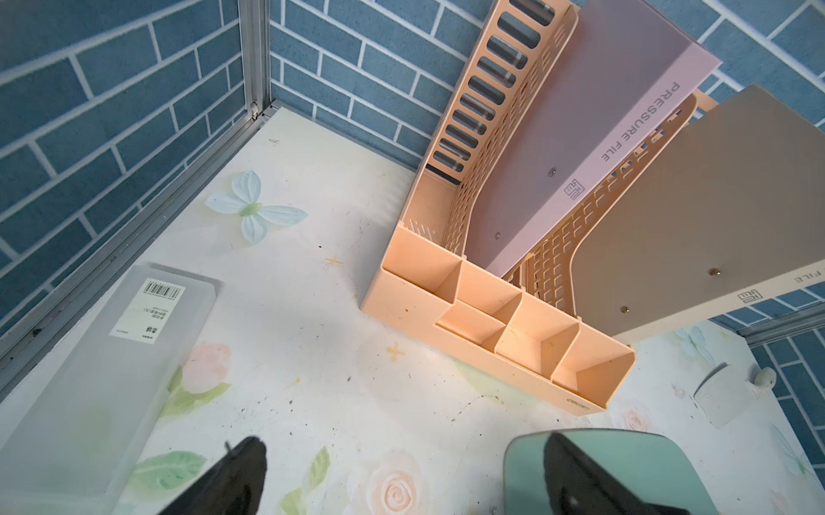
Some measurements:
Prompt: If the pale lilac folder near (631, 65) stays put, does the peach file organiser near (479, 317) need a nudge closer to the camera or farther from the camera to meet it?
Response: Closer

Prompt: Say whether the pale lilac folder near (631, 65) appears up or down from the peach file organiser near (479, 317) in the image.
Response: Up

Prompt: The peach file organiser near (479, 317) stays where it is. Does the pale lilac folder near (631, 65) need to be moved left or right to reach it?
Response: Left

